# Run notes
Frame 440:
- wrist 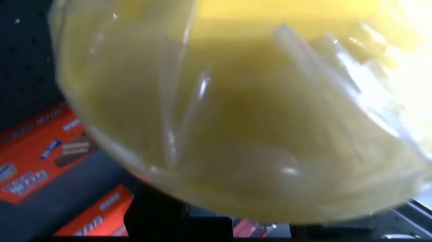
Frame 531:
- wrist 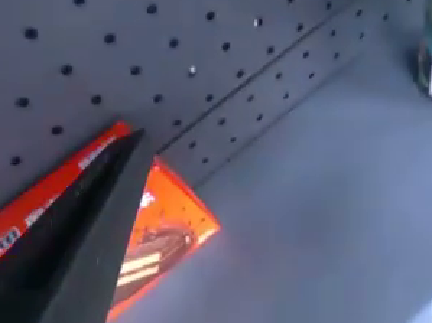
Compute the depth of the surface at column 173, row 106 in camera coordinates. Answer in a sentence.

Seen from the camera, the surface at column 173, row 106 lies at a depth of 11 inches.

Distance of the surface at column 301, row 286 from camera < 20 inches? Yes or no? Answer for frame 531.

Yes

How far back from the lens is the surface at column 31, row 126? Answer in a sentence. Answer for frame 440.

The distance from the camera to the surface at column 31, row 126 is 12 inches.

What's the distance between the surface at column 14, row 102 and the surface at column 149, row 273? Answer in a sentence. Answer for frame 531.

In the real scene, the surface at column 14, row 102 and the surface at column 149, row 273 are separated by 5 inches, point to point.

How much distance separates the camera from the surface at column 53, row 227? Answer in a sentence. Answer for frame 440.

The camera's distance to the surface at column 53, row 227 comes out to 13 inches.

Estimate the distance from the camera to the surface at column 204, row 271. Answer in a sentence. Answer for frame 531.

From where the picture was taken, the surface at column 204, row 271 is about 12 inches away.

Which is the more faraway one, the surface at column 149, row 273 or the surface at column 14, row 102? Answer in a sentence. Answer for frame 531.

For the surface at column 149, row 273 versus the surface at column 14, row 102, the deeper object is the surface at column 149, row 273.

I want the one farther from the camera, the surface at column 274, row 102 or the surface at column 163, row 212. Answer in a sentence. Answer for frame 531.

Of the surface at column 274, row 102 and the surface at column 163, row 212, the more distant from the viewpoint is the surface at column 274, row 102.

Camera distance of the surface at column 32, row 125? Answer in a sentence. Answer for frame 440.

The camera's distance to the surface at column 32, row 125 comes out to 12 inches.

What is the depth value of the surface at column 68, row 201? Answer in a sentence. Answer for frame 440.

In camera coordinates, the surface at column 68, row 201 has a depth of 14 inches.

